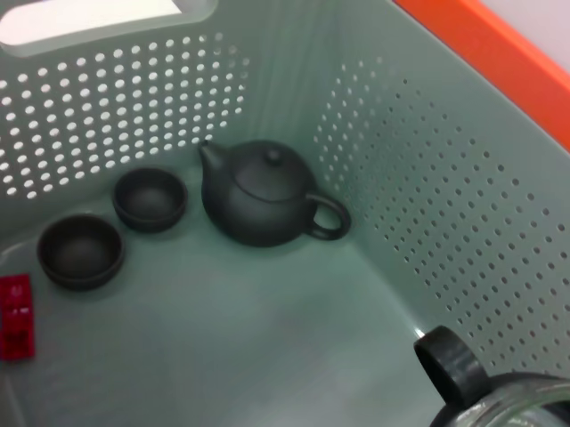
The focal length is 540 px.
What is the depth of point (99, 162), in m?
0.337
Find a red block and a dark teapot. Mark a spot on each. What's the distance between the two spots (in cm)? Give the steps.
Red block: pixel (15, 315), depth: about 30.7 cm
Dark teapot: pixel (259, 197), depth: about 35.0 cm
Difference in the image plane: about 15.1 cm
Depth difference = 35.0 - 30.7 = 4.3 cm
Straight-line distance = sqrt(difference in the image plane^2 + depth difference^2) = sqrt(15.1^2 + 4.3^2) = 15.7 cm
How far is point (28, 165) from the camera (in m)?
0.305
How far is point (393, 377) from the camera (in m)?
0.343
